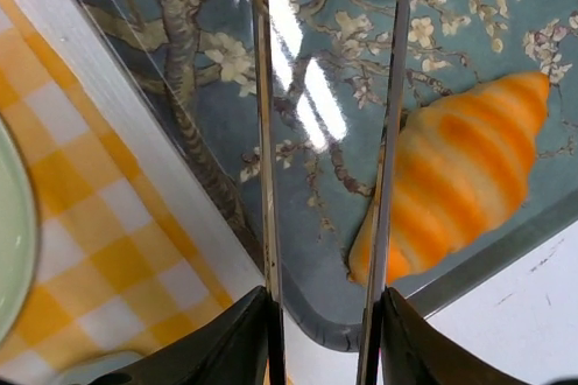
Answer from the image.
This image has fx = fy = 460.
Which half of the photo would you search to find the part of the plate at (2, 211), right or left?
left
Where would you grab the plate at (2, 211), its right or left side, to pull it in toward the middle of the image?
right
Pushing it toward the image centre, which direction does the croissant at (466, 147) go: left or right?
left
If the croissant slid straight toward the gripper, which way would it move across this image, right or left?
left
